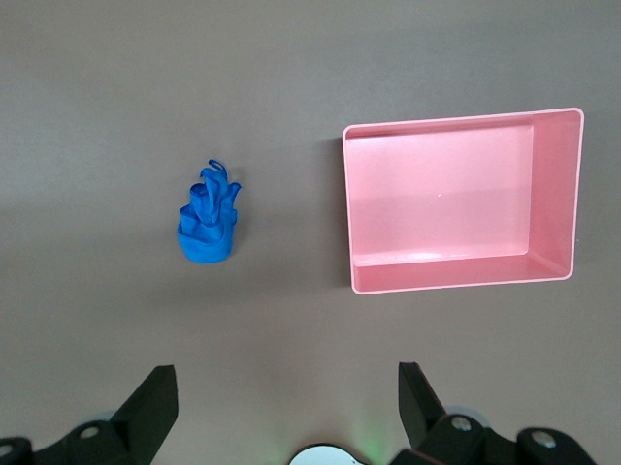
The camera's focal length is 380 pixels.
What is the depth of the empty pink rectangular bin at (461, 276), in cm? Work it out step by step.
Actual span ≈ 32.9 cm
Edge pixels: (348, 210), (577, 193)
Span in the image = √((577 - 348)² + (210 - 193)²) = 230 px
Depth = focal length × actual span / span in the image = 380 × 32.9 / 230 = 54.4 cm
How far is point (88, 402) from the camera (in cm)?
71.6
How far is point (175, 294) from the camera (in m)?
0.665
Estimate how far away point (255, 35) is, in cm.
56.8
